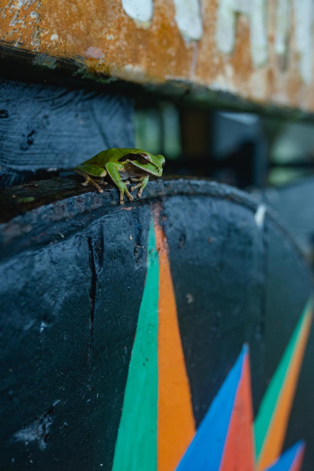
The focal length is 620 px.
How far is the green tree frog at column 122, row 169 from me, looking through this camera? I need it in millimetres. About 325 mm
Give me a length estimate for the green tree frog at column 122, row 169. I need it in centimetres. About 4.6 cm
